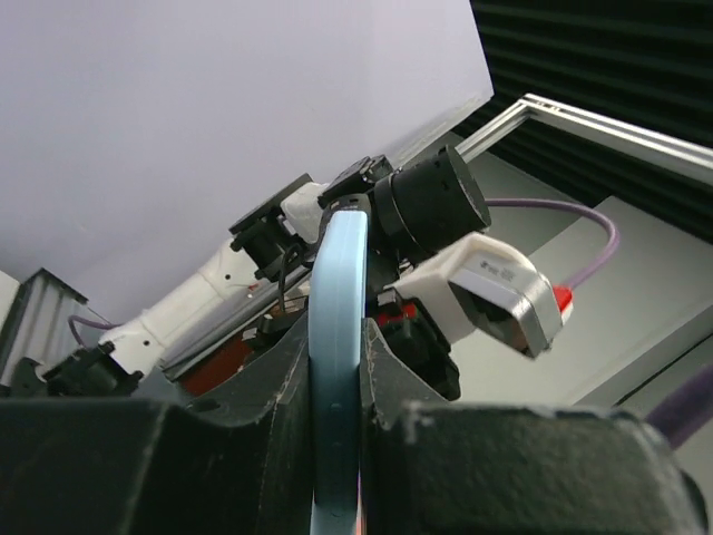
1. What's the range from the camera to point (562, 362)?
Close to 229.5 centimetres.
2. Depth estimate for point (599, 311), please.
Somewhere near 238.7 centimetres.
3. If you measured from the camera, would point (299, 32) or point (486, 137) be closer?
That's point (299, 32).
